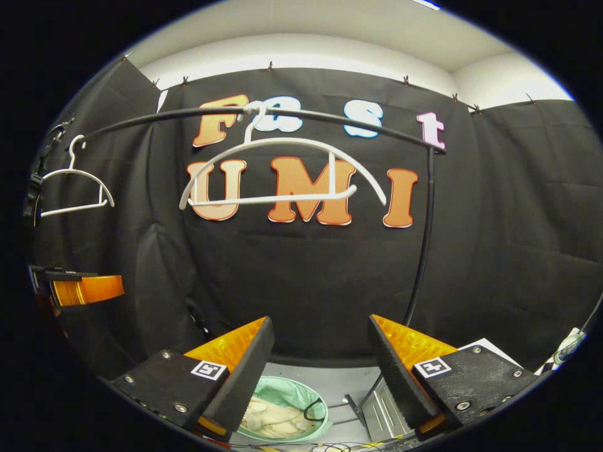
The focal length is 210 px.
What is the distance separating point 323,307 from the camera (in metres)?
1.04

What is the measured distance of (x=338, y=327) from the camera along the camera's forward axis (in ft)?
3.48

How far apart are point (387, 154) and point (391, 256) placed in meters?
0.60

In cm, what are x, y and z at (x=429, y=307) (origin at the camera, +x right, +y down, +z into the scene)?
(79.8, 58.6, 96.9)

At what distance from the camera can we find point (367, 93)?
2.673 feet

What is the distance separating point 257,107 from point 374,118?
2.651ft

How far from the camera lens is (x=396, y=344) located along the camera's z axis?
9.4 centimetres

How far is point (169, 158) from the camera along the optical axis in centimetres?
91.5

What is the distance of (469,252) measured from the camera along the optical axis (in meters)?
0.88

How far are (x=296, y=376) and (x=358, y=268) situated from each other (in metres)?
1.06

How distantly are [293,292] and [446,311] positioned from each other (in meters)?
1.03

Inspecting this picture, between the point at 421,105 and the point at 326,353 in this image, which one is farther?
the point at 326,353

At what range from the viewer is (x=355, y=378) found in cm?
99.1

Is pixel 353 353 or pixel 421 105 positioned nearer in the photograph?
pixel 421 105

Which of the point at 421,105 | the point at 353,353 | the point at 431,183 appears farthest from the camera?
the point at 353,353

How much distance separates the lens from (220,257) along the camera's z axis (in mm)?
1016

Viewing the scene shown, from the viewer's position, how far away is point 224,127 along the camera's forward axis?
0.86 metres

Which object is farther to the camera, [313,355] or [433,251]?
[313,355]

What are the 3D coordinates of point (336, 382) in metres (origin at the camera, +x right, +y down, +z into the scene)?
(0.214, 1.244, 0.977)

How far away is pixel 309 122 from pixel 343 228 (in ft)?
2.04

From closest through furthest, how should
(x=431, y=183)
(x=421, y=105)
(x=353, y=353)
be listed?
1. (x=431, y=183)
2. (x=421, y=105)
3. (x=353, y=353)

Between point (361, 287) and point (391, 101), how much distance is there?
1184 millimetres

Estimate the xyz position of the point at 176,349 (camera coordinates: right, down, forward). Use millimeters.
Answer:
(-878, 929, 891)
